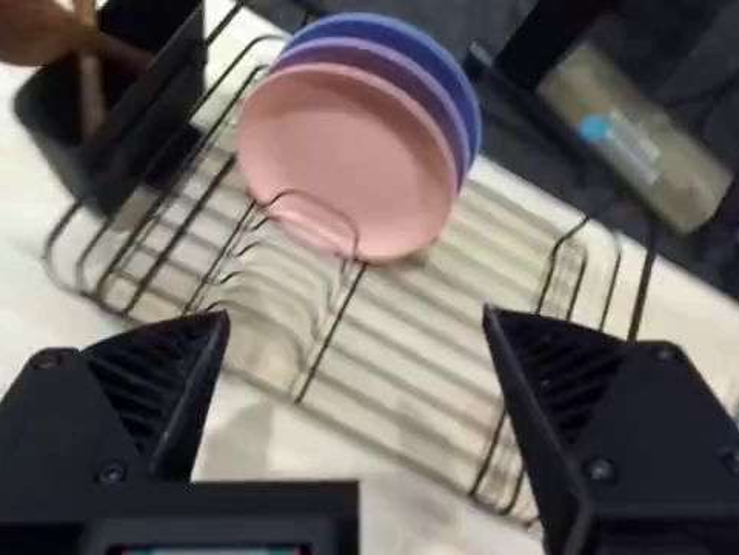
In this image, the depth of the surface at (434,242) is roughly 21 in.
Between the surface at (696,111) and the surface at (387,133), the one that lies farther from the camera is the surface at (696,111).
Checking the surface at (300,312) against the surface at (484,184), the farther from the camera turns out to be the surface at (484,184).
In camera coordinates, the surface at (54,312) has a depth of 16 in.
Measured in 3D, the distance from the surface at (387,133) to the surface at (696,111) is 80 in.
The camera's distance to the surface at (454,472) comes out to 18 in.
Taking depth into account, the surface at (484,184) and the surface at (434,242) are 4 in apart.
